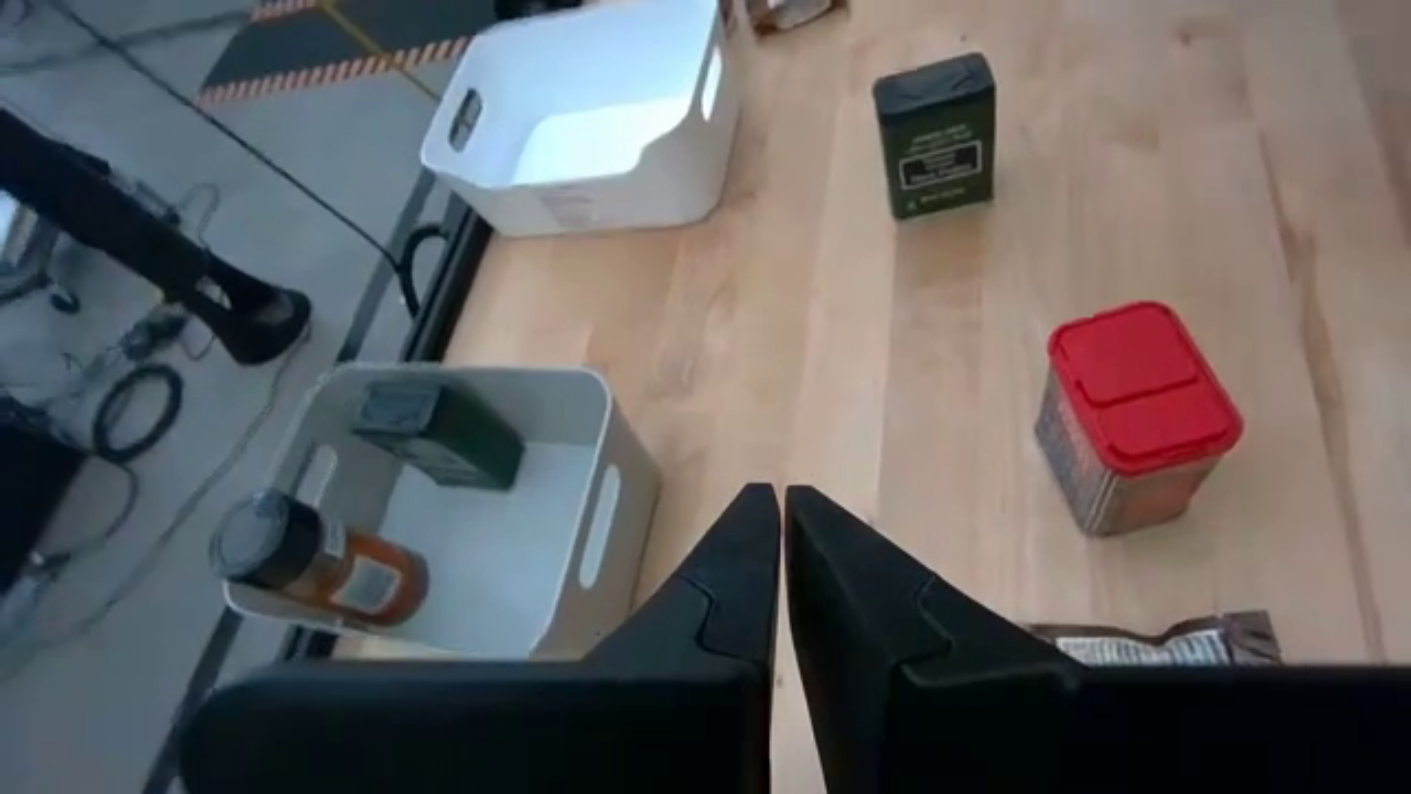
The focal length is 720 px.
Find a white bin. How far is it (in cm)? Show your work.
Location: (532, 548)
Opposite edges: (276, 467), (645, 534)
Apparent span = √((645 - 276)² + (534 - 467)²) = 375 px
Physical span ≈ 20.5 cm
Depth = focal length × physical span / apparent span = 720 × 20.5 / 375 = 39.4 cm
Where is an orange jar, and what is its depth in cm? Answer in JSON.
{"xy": [292, 552], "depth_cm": 32.7}
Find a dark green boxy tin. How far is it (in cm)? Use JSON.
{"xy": [933, 100], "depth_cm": 35.5}
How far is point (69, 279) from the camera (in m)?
2.396
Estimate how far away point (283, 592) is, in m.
0.333
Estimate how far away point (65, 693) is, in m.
1.572
